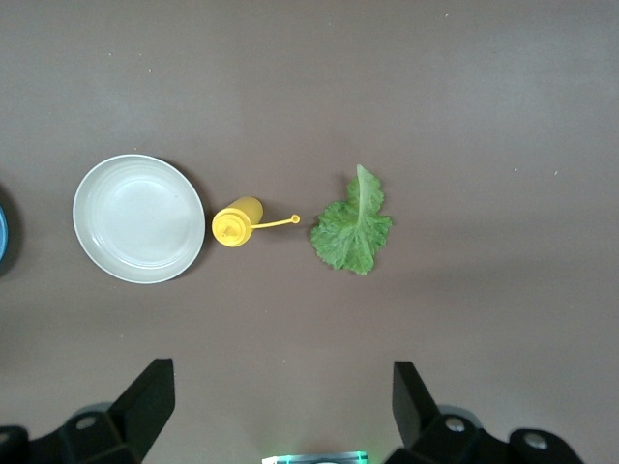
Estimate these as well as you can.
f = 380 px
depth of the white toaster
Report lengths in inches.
No white toaster in view, so I can't say.
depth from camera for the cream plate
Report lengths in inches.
Around 22.8 inches
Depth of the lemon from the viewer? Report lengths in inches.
This photo doesn't show any lemon.
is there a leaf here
Yes
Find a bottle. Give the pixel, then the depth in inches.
(238, 228), 17.1 inches
